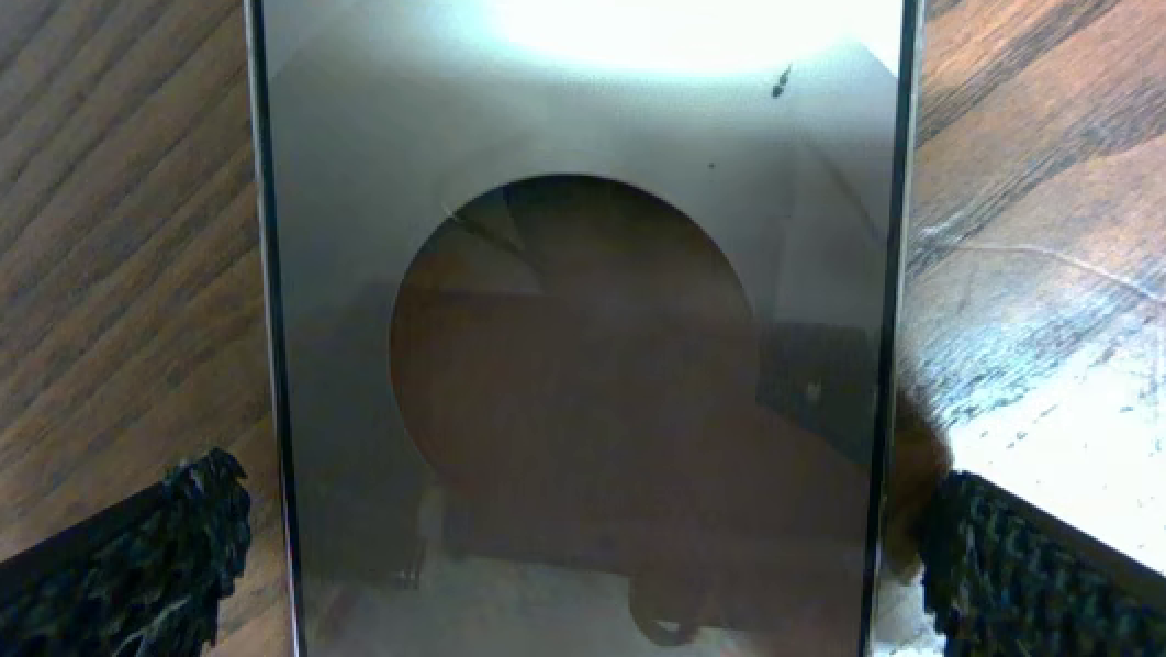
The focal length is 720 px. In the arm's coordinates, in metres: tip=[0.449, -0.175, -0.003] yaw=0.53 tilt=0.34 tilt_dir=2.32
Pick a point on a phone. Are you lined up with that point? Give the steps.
Phone: pixel (580, 581)
Spot straight below the gripper: (578, 515)
Offset right in the picture ≈ 0.001 m
Offset up in the picture ≈ -0.009 m
Picture right, in the arm's axes = (cos(yaw), sin(yaw)) = (cos(0.53), sin(0.53)) = (0.863, 0.506)
Picture up, in the arm's axes = (-sin(yaw), cos(yaw)) = (-0.506, 0.863)
Move = offset right × picture right + offset up × picture up = 0.001 × (0.863, 0.506) + (-0.009) × (-0.506, 0.863) = (0.005, -0.007) m
New position = tip + move = (0.449, -0.175) + (0.005, -0.007) = (0.454, -0.182) m
Distance to move = √(0.005² + (-0.007)²) = 0.009 m
Lined up (within 0.02 m)? 0.009 < 0.02, so yes
